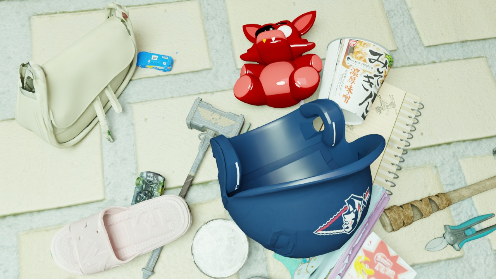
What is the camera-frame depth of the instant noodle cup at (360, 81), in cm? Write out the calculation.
Opposite edges: (383, 47), (345, 123)
Actual size across the view ~ 15.4 cm
Apparent size = sqrt((383 - 345)**2 + (123 - 47)**2) = 85 px
Focal length ~ 360 px
Depth = focal length * actual size / apparent size = 360 * 15.4 / 85 = 65.2 cm
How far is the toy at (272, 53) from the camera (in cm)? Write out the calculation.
Opposite edges: (280, 21), (280, 108)
Actual size across the view ~ 16.4 cm
Apparent size = 108 - 21 = 87 px
Depth = focal length * actual size / apparent size = 360 * 16.4 / 87 = 67.9 cm
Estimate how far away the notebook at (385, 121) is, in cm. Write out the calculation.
Opposite edges: (406, 92), (373, 183)
Actual size across the view ~ 18.7 cm
Apparent size = sqrt((406 - 373)**2 + (183 - 92)**2) = 97 px
Depth = focal length * actual size / apparent size = 360 * 18.7 / 97 = 69.4 cm
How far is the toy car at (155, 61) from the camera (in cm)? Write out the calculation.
Opposite edges: (137, 58), (173, 64)
Actual size across the view ~ 7.1 cm
Apparent size = sqrt((173 - 137)**2 + (64 - 58)**2) = 36 px
Depth = focal length * actual size / apparent size = 360 * 7.1 / 36 = 71.0 cm
